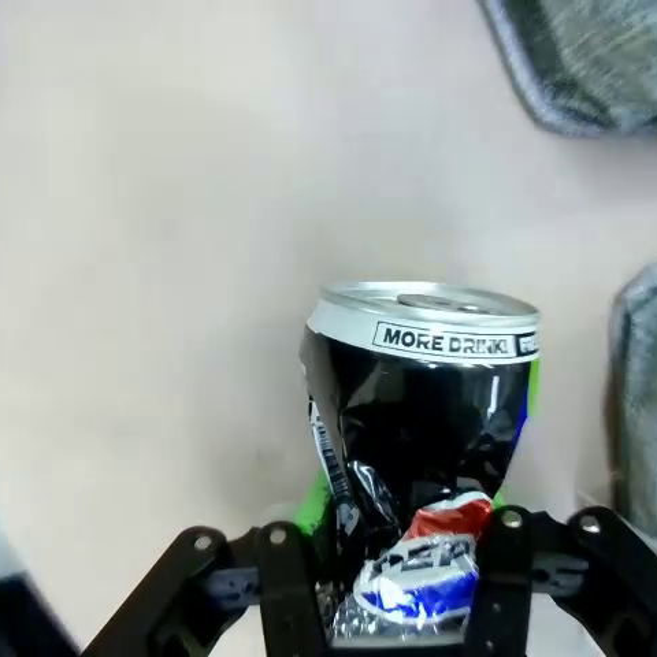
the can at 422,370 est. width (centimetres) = 5.2
